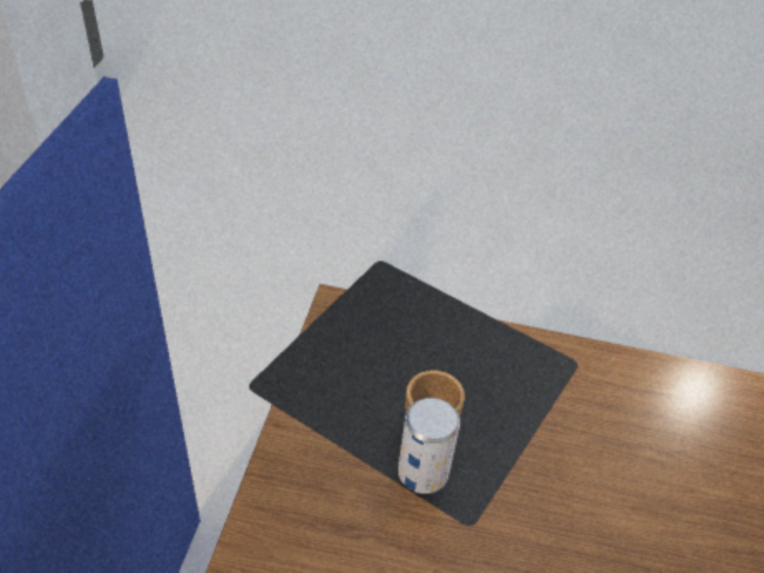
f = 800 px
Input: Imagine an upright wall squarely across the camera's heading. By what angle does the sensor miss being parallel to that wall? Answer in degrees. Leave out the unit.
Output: 45
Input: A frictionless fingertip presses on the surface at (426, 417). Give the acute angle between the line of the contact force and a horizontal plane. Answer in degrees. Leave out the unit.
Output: 90
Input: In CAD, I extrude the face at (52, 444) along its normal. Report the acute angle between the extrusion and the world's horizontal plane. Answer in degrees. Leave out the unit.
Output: 0
